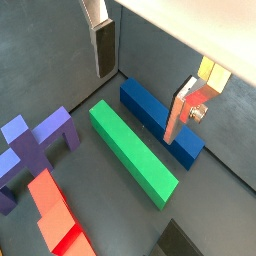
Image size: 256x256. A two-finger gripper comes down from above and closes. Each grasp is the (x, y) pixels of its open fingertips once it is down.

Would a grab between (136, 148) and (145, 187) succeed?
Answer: No

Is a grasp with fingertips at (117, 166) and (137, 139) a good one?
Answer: Yes

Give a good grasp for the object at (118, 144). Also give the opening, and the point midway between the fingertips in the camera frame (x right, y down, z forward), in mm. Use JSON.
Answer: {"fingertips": [[112, 166], [143, 140]], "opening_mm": 76, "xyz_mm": [7, 36, 314]}

